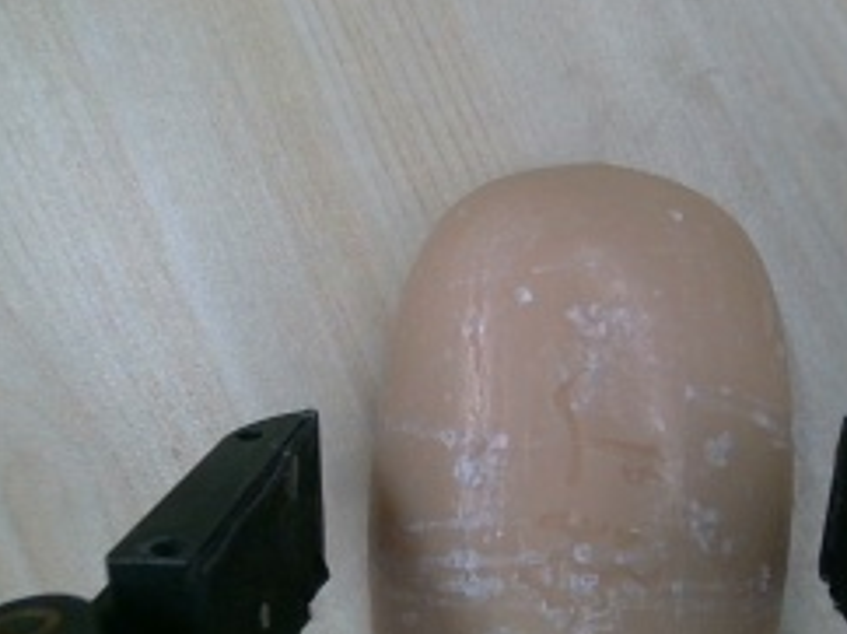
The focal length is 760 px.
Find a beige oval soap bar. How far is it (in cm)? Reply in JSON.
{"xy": [579, 467], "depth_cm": 9.6}
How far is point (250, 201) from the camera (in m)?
0.123
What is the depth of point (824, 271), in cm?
12.5
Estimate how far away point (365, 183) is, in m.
0.124
